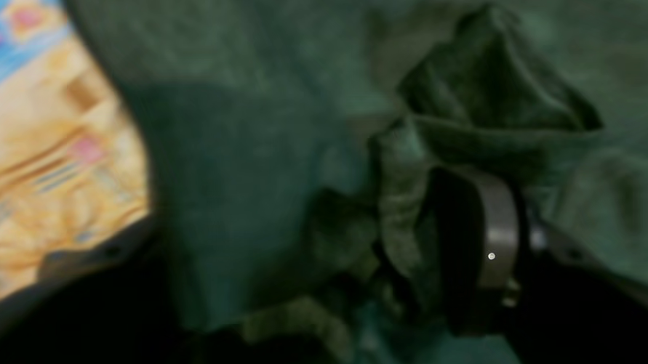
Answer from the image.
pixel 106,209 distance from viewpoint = 11.4 centimeters
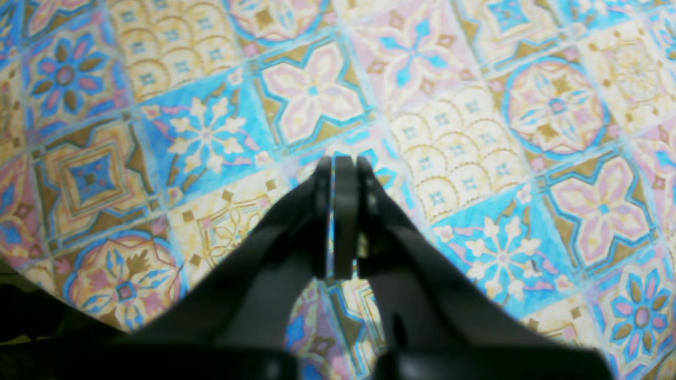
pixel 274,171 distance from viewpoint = 22.1 centimeters
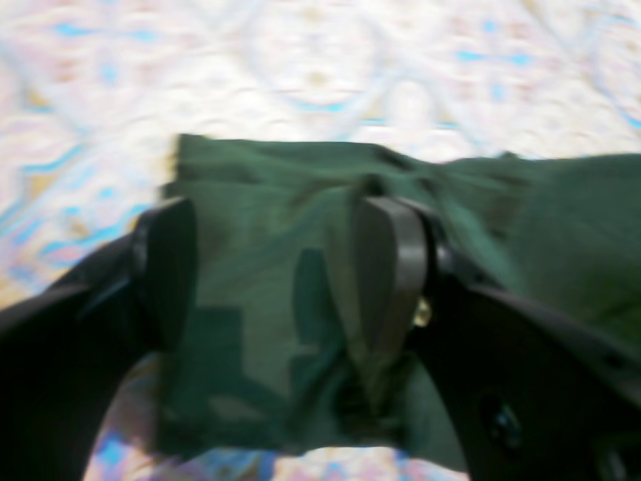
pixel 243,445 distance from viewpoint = 19.0 centimeters
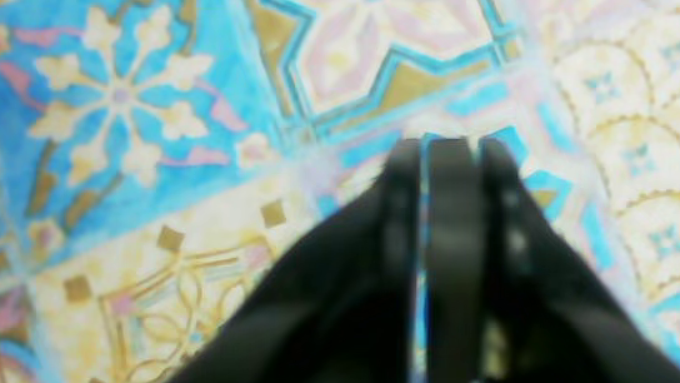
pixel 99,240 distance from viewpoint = 23.2 centimeters
